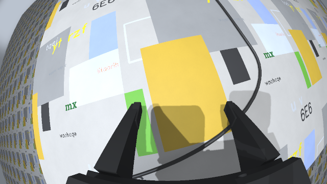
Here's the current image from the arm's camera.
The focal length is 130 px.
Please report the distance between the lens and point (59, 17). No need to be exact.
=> 183 mm from the camera.
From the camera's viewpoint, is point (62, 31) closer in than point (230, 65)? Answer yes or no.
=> No
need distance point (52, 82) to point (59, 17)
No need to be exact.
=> About 175 mm, straight-line.
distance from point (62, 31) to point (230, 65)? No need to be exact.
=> Just about 286 mm.
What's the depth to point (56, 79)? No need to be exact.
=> Maybe 144 mm.
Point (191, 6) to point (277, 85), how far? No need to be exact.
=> Straight line: 165 mm.
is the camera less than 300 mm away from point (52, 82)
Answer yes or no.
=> Yes
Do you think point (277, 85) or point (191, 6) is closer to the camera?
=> Point (277, 85) is nearer.
